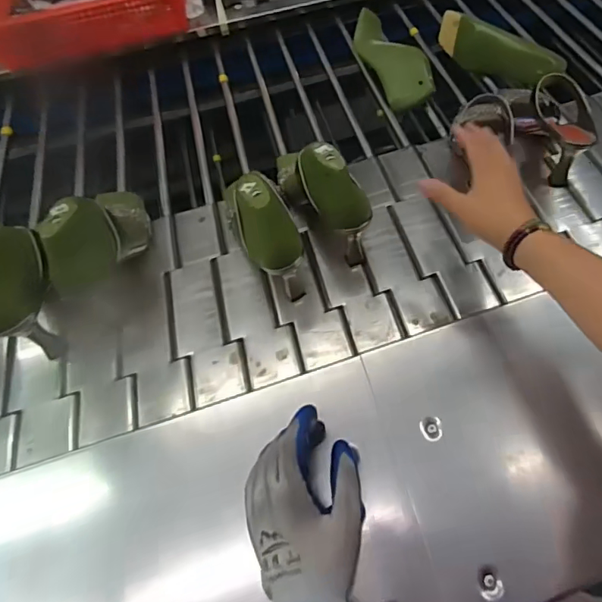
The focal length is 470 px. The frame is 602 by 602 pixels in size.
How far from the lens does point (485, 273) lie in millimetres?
595

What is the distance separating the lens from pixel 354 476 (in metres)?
0.436

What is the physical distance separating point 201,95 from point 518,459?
0.883 metres

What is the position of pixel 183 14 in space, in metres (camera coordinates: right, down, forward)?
(-0.228, -0.558, 0.858)

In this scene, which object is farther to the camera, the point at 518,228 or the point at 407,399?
the point at 407,399

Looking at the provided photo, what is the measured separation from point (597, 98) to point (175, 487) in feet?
2.772

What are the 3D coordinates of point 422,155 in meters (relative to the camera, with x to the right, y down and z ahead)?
(0.191, -0.228, 0.695)

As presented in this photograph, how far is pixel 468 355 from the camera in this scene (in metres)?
0.524

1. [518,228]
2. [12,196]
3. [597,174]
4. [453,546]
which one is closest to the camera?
[518,228]

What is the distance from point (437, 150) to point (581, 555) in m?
0.523

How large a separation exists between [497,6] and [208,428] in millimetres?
971

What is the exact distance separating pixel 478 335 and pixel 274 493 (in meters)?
0.266

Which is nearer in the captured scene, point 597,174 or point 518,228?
point 518,228

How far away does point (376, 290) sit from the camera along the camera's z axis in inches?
23.94

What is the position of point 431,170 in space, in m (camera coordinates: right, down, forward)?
(0.199, -0.199, 0.679)

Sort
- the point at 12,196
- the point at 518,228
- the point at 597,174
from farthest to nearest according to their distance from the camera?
1. the point at 12,196
2. the point at 597,174
3. the point at 518,228

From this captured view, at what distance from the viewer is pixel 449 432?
517 mm

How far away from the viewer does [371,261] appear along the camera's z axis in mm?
628

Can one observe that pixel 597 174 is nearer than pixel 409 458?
No

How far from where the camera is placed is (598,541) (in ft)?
1.602

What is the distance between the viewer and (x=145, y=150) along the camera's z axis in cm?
94.8

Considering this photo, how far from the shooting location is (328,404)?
52.1cm
